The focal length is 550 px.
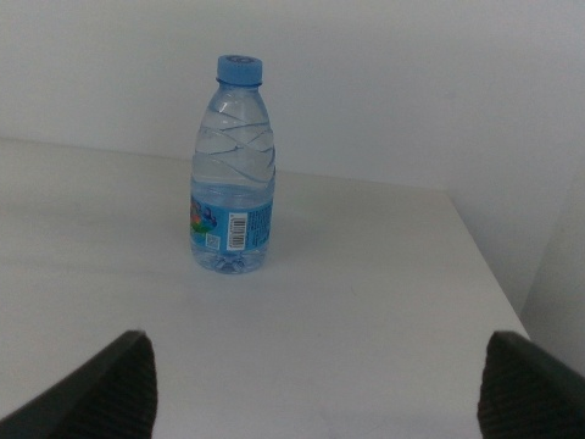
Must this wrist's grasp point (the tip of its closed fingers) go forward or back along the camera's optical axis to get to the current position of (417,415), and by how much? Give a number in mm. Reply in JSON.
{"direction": "forward", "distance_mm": 219}

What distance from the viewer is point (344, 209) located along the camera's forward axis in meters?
0.60

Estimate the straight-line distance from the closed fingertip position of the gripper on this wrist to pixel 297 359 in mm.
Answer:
259

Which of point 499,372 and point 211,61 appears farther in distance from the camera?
point 211,61

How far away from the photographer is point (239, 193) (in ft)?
1.39

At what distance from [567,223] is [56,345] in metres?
0.57

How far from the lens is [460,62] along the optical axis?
0.60 meters

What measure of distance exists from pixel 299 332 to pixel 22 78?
42.7 cm

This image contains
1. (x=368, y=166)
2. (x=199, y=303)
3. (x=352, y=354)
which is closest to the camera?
(x=352, y=354)

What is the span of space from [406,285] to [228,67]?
0.23m

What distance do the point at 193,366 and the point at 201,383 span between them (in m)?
0.02

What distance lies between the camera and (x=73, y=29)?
0.57 m

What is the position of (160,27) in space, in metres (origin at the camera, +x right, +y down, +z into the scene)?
(-0.137, -0.199, 0.573)

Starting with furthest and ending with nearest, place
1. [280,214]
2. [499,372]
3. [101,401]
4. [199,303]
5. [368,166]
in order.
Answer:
1. [368,166]
2. [280,214]
3. [199,303]
4. [499,372]
5. [101,401]

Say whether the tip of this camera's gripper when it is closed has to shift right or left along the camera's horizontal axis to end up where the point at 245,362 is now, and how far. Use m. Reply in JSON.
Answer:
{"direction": "left", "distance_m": 0.037}

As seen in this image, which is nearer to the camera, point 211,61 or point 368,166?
point 211,61

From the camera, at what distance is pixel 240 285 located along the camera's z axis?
0.44m

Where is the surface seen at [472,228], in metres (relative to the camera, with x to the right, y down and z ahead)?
(0.225, 0.011, 0.694)

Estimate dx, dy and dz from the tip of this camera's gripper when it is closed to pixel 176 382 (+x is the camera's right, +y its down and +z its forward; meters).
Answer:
(-0.077, 0.067, 0.218)

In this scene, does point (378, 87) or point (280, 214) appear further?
point (378, 87)

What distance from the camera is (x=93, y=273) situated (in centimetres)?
42.8

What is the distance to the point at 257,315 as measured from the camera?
1.341 ft

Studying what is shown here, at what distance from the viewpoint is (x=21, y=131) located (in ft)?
2.05

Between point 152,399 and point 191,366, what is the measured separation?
0.801ft

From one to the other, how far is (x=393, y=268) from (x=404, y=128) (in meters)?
0.20

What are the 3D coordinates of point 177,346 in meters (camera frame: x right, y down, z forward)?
(-0.077, 0.085, 0.366)

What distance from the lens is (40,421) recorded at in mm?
79
